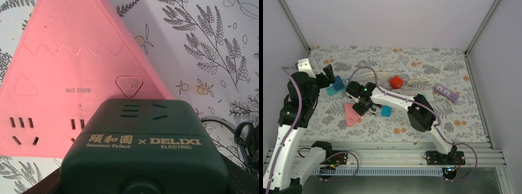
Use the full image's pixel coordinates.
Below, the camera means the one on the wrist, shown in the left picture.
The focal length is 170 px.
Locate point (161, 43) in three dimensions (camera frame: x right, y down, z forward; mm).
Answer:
(25, -42, 135)

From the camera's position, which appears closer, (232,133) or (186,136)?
(186,136)

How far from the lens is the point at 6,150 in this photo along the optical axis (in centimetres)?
13.0

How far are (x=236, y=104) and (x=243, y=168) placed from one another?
5.8 cm

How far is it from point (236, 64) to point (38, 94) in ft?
0.476

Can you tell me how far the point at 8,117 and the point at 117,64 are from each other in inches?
3.25

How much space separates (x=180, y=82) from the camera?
0.453 ft

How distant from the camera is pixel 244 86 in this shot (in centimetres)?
13.3

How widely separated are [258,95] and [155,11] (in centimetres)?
10.6

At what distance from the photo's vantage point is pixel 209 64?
13.3 centimetres

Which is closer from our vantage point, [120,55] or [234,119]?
[120,55]

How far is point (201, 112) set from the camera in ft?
0.461

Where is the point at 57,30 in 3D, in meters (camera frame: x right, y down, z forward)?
(-0.041, -0.038, 0.102)

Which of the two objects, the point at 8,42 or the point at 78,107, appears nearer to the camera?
the point at 78,107

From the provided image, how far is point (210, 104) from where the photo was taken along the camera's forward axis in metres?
0.138

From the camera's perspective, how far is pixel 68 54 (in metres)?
0.105

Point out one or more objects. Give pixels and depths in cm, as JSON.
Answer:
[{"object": "green adapter block", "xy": [143, 157], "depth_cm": 5.7}]

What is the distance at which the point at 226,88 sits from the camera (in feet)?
0.442
